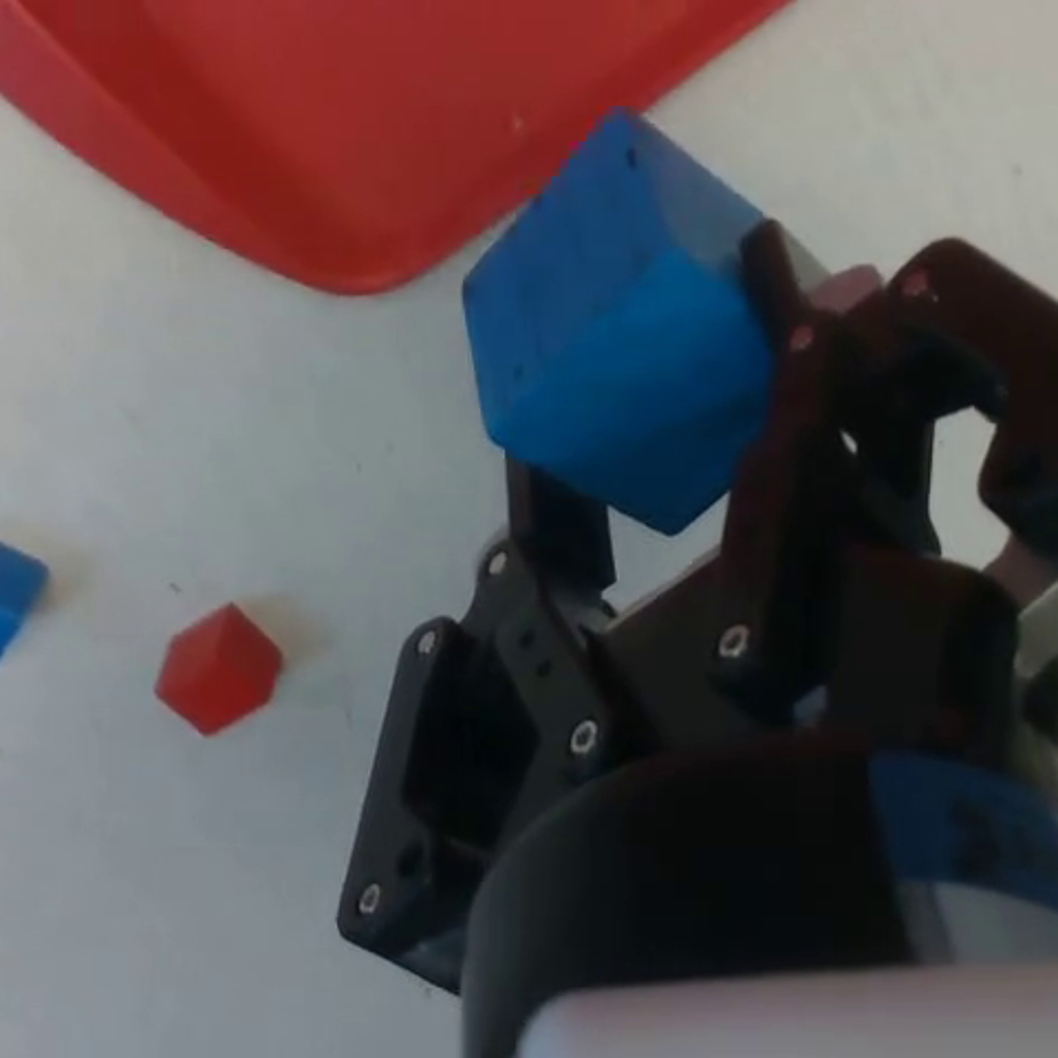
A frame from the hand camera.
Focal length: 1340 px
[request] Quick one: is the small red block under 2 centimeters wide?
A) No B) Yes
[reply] A
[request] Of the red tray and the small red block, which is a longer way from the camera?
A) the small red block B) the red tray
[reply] A
